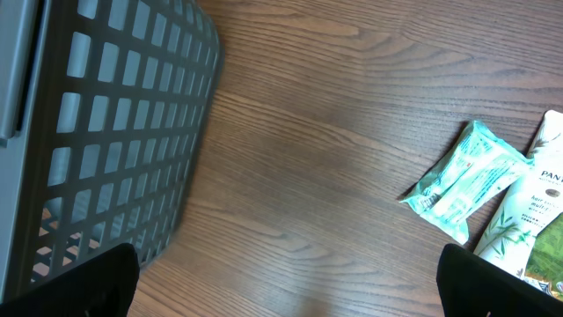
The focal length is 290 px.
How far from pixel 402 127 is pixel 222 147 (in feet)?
0.792

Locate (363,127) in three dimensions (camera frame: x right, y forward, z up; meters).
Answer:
(0.102, 0.358, 0.040)

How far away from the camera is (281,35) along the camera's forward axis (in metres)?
0.371

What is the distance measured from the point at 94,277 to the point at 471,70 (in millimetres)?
387

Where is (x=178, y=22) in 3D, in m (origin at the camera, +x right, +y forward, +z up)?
(-0.094, 0.254, 0.123)

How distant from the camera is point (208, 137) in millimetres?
413

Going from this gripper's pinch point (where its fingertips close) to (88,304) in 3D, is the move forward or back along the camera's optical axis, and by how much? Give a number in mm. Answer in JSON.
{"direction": "back", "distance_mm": 21}

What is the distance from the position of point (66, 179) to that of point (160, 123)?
0.359ft

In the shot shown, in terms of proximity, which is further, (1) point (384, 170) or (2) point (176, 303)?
(2) point (176, 303)

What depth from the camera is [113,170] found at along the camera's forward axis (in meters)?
0.237

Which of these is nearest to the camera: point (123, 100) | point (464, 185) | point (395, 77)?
point (123, 100)

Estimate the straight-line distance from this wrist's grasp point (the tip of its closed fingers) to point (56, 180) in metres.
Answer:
0.168

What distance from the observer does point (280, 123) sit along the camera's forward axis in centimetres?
38.4

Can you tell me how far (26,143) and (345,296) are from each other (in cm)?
38.0

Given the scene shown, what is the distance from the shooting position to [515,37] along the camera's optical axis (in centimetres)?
30.9

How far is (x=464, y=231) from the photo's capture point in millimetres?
319

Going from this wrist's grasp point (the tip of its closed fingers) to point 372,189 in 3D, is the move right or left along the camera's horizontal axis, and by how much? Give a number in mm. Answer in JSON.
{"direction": "right", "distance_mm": 115}

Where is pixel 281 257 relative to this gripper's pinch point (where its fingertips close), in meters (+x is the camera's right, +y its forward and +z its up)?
(-0.001, 0.311, -0.105)

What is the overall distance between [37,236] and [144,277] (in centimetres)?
33.5

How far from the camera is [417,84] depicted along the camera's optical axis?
33.8 centimetres

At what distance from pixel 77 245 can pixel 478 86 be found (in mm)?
425

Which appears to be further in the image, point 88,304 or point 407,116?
point 407,116

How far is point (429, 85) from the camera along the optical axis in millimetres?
335

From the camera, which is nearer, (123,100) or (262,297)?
(123,100)

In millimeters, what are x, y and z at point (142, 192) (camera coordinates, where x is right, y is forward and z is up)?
(-146, 296, -34)

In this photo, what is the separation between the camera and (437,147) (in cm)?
34.0

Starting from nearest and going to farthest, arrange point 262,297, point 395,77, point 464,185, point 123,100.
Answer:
point 123,100, point 464,185, point 395,77, point 262,297
